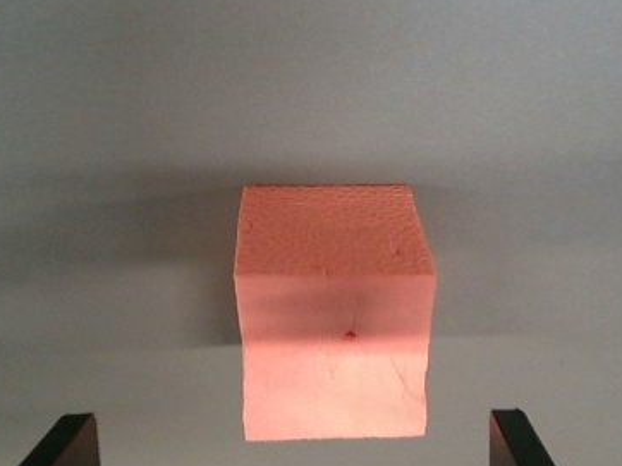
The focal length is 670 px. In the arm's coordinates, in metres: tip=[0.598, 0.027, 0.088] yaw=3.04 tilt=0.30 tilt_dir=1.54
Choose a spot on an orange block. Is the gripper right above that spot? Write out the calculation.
Orange block: pixel (337, 277)
Spot straight below the gripper: (298, 340)
Offset right in the picture ≈ 0.012 m
Offset up in the picture ≈ 0.020 m
Picture right, in the arm's axes = (cos(yaw), sin(yaw)) = (cos(3.04), sin(3.04)) = (-0.995, 0.101)
Picture up, in the arm's axes = (-sin(yaw), cos(yaw)) = (-0.101, -0.995)
Move = offset right · picture right + offset up · picture up = 0.012 · (-0.995, 0.101) + 0.020 · (-0.101, -0.995) = (-0.014, -0.019) m
Goal = tip + move = (0.598, 0.027) + (-0.014, -0.019) = (0.584, 0.008) m
Distance to move = √((-0.014)² + (-0.019)²) = 0.024 m
Lined up (within 0.02 m)? 0.024 ≥ 0.02, so no
